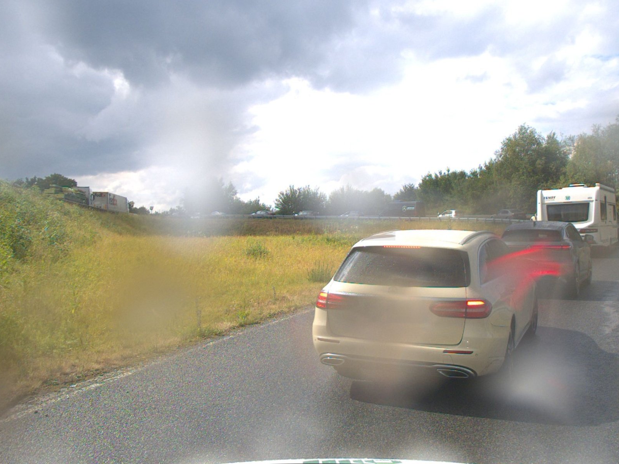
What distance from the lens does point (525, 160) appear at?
76739mm

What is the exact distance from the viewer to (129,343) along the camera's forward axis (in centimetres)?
879

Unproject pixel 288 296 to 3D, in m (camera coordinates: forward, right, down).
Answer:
(13.92, -0.46, 1.37)

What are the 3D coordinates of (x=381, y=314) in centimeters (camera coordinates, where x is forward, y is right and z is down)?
(548, 63, 69)

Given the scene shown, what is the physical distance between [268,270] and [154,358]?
42.4ft

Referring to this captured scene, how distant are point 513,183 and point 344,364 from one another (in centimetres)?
7569

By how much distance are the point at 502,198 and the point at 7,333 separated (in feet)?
252

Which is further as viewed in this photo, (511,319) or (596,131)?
(596,131)

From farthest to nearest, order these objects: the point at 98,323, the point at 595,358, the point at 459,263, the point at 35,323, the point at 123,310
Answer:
1. the point at 123,310
2. the point at 98,323
3. the point at 35,323
4. the point at 595,358
5. the point at 459,263

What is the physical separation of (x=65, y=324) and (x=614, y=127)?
243ft

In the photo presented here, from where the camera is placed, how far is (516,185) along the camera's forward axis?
75559mm

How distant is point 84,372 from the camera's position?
6.67m

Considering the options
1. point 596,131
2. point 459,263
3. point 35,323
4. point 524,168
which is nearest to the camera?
point 459,263

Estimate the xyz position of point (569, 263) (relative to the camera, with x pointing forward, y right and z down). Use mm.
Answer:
(12463, 5227, 609)

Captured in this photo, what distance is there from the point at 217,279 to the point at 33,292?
7184mm

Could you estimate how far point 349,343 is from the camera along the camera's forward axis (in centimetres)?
556

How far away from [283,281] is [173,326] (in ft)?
24.8

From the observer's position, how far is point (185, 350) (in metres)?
7.81

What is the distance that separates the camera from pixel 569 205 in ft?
77.7

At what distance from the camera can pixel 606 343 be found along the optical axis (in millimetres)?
8031

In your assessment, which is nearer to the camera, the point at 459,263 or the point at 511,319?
the point at 459,263

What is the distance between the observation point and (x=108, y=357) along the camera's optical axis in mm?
7548

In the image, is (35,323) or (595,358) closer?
(595,358)
